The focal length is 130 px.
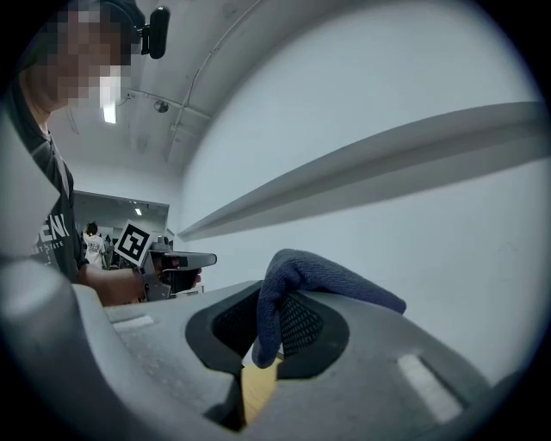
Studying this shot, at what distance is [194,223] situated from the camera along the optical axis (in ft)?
4.33

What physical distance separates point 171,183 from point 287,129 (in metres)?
3.00

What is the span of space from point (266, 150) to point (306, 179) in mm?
231

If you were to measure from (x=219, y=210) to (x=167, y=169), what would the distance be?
2593 millimetres

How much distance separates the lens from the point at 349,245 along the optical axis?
17.37 inches

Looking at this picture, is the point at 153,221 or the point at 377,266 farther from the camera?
the point at 153,221

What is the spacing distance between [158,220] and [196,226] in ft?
11.05

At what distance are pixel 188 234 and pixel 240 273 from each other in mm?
1739

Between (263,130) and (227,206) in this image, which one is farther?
(227,206)

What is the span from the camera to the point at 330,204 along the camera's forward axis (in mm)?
509

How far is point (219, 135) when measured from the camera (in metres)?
1.09

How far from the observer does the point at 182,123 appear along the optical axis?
1.50 m

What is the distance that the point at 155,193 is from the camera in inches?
84.37

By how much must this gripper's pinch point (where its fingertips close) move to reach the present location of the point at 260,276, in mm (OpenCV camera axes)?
(-81, 305, 646)

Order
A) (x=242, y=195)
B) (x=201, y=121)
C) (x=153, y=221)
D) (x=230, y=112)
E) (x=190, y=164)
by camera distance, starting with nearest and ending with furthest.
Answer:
(x=242, y=195) < (x=230, y=112) < (x=201, y=121) < (x=190, y=164) < (x=153, y=221)

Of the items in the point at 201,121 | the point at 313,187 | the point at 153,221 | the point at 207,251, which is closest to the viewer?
the point at 313,187

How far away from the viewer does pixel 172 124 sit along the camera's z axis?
1486 mm

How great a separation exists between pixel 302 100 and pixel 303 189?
0.41 metres

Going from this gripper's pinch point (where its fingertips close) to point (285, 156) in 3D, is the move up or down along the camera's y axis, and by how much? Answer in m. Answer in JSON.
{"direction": "up", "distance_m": 0.296}

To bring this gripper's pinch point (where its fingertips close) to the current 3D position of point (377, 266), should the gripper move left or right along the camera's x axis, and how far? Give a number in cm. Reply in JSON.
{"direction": "right", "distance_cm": 36.2}

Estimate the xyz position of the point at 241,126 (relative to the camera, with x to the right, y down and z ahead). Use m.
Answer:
(-0.233, -0.647, 0.786)

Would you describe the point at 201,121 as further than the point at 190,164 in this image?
No

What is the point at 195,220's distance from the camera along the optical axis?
4.217 feet

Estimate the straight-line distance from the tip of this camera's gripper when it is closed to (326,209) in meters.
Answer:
0.48

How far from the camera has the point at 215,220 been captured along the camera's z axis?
1.21 metres

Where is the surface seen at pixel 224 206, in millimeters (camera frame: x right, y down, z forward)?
(-326, -78, 806)

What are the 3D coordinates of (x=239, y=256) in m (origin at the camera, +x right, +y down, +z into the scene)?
(-0.256, 0.277, 0.914)
